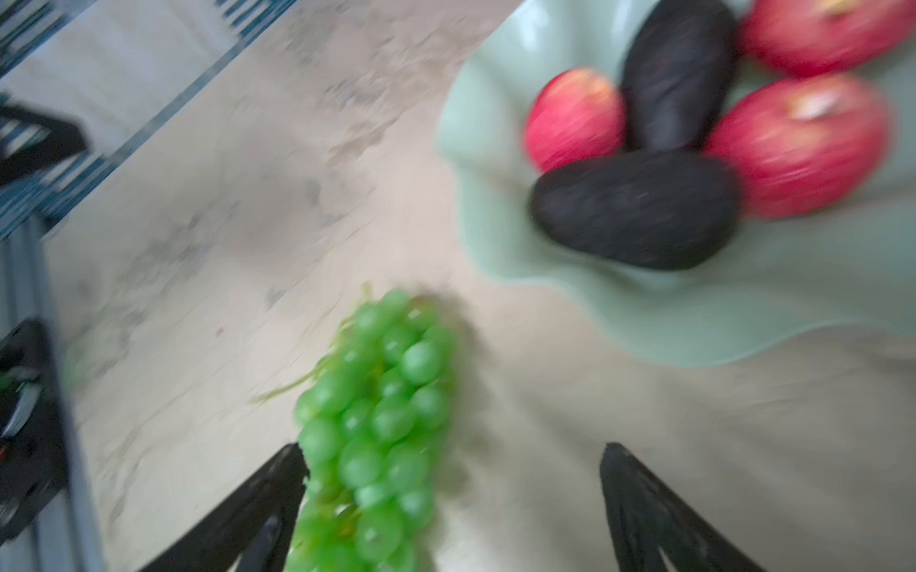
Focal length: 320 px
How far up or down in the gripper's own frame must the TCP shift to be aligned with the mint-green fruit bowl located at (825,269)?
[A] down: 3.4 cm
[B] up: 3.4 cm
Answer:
B
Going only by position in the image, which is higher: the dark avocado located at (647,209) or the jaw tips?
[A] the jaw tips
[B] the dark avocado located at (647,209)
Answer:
B
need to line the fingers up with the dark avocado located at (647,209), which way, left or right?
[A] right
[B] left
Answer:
A
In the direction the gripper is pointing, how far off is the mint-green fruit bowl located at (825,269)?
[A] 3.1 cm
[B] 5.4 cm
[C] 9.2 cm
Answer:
B
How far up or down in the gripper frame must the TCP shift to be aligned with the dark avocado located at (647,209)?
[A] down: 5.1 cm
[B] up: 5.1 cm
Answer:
B
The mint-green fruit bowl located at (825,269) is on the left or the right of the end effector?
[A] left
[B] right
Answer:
B
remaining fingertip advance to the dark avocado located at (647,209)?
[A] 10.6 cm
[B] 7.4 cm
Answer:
B
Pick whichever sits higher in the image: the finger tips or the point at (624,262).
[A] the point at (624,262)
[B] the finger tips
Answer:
A
